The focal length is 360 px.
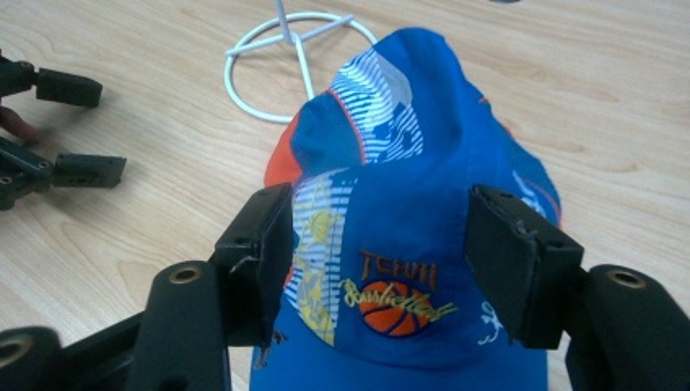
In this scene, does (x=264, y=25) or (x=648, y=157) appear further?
(x=264, y=25)

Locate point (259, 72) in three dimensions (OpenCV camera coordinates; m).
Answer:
(-0.074, -0.107, 0.308)

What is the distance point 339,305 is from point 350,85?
139mm

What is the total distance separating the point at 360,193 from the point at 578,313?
8.4cm

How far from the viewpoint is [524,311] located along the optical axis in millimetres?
72

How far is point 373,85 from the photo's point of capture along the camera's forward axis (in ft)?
0.74

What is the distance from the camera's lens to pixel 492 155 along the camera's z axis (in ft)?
0.40

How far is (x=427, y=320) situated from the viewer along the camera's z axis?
14.4cm

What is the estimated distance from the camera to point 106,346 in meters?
0.06

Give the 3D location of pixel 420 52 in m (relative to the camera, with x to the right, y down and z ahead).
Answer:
(0.040, -0.075, 0.187)

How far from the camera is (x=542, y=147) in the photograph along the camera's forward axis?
25.0 cm

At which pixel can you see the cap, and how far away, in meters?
(423,162), 0.132 meters

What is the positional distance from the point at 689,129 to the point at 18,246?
470 millimetres

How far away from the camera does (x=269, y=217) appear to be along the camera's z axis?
8.4 cm

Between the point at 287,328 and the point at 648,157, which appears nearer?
the point at 287,328

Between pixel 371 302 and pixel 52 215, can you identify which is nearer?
pixel 371 302

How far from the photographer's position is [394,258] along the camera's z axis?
13.4cm

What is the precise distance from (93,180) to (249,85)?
0.14 metres
